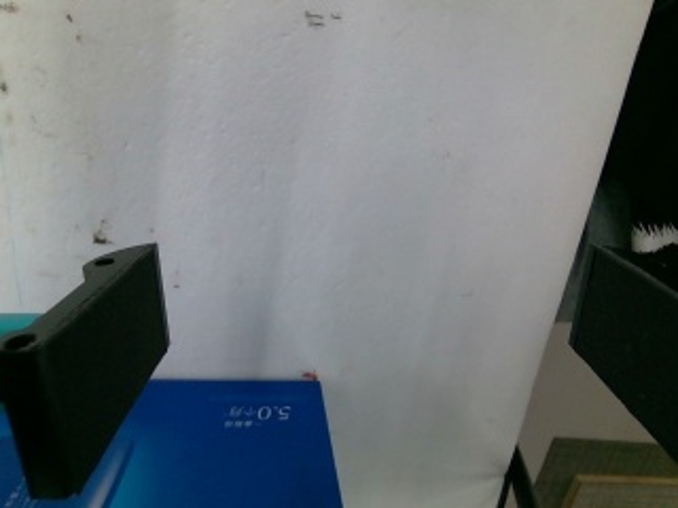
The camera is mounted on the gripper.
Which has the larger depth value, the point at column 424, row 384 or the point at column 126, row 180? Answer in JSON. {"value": "point at column 424, row 384"}
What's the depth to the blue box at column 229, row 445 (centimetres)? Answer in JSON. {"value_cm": 21.3}
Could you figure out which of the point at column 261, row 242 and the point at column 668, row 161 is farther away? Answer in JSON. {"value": "point at column 668, row 161"}
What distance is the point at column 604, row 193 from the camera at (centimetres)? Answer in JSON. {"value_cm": 36.4}
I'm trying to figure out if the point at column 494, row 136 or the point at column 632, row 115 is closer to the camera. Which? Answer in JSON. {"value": "point at column 494, row 136"}
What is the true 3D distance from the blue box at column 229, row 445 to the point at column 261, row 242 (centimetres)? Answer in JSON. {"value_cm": 9.9}
